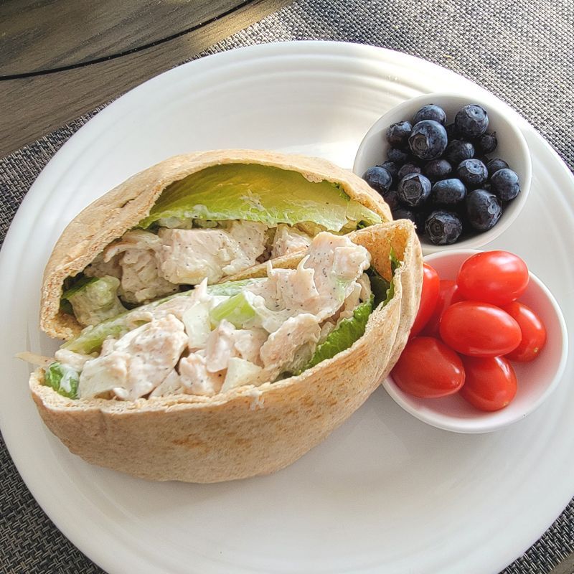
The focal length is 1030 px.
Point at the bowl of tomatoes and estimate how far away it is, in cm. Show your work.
Pixel: (479, 343)
Edges: (445, 429), (516, 255)
Size in pixels = sqrt((516 - 445)^2 + (429 - 255)^2) = 188 px
Physical size: about 8.1 cm
Distance from the camera = focal length * physical size / size in pixels = 1030 * 8.1 / 188 = 44.4 cm
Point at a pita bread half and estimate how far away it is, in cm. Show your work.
Pixel: (247, 409)
Edges: (87, 460), (414, 317)
Size in pixels = sqrt((414 - 87)^2 + (460 - 317)^2) = 357 px
Physical size: about 13.8 cm
Distance from the camera = focal length * physical size / size in pixels = 1030 * 13.8 / 357 = 39.8 cm
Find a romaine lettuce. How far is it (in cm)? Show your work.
Pixel: (257, 198)
Edges: (163, 194), (378, 215)
Size in pixels = sqrt((378 - 163)^2 + (215 - 194)^2) = 216 px
Physical size: about 9.0 cm
Distance from the camera = focal length * physical size / size in pixels = 1030 * 9.0 / 216 = 42.9 cm
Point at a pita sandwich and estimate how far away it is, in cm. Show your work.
Pixel: (245, 346)
Edges: (38, 406), (420, 265)
Size in pixels = sqrt((420 - 38)^2 + (406 - 265)^2) = 407 px
Physical size: about 15.9 cm
Distance from the camera = focal length * physical size / size in pixels = 1030 * 15.9 / 407 = 40.2 cm
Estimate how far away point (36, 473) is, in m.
0.440
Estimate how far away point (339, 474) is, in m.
0.444
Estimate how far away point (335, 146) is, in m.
0.509
